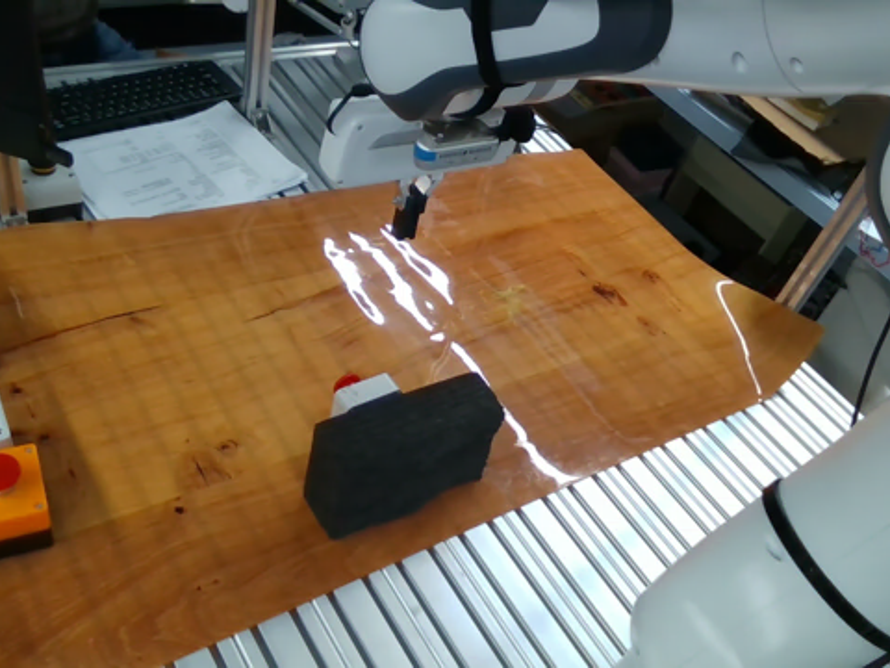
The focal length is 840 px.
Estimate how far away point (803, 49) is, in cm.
41.4
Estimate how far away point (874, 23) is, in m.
0.383
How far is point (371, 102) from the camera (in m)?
0.731
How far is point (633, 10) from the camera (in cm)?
44.9
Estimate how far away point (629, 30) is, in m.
0.454
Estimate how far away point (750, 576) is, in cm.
48.7
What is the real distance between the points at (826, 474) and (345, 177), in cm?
47.3
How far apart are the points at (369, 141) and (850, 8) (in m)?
0.442
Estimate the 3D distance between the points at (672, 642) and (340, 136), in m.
0.485
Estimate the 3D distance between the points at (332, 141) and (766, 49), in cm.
41.4
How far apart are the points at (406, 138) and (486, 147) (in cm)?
9.7
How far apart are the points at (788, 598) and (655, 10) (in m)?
0.331
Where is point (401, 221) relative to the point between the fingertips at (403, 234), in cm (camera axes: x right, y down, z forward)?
0.0, -1.0, -2.5
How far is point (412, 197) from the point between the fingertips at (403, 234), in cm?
5.7
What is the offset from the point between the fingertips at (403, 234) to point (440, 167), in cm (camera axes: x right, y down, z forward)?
4.1, -5.6, -6.8
